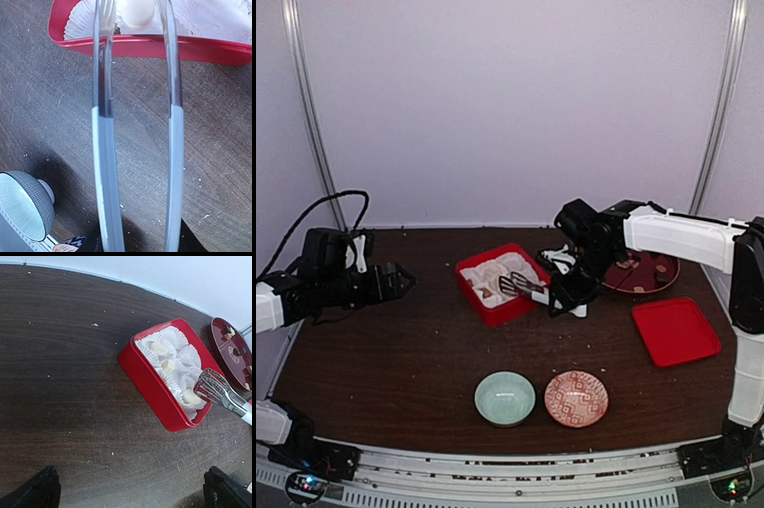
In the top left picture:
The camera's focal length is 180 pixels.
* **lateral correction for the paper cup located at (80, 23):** 63 mm left
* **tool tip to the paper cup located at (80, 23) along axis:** 127 mm
